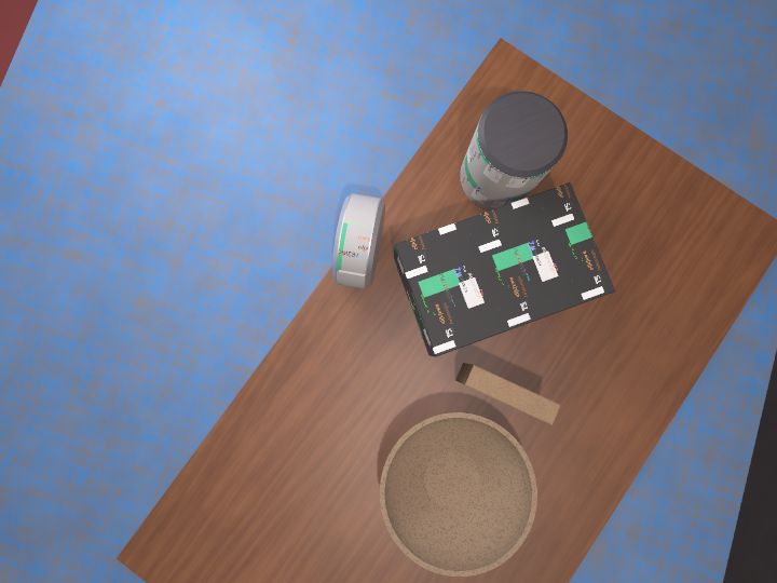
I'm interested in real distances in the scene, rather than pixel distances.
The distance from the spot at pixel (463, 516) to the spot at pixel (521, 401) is 0.13 m.
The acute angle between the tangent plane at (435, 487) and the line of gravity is 90°.
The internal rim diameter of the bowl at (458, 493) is 0.13 m.
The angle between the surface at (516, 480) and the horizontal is 52°.
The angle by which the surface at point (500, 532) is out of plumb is 38°.
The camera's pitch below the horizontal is 83°.
